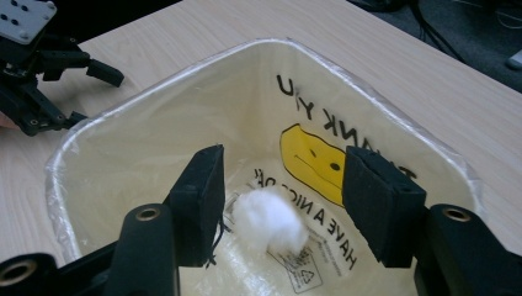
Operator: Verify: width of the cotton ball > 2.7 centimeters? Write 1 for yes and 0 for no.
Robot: 1
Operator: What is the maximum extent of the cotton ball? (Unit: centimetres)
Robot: 7.5 centimeters
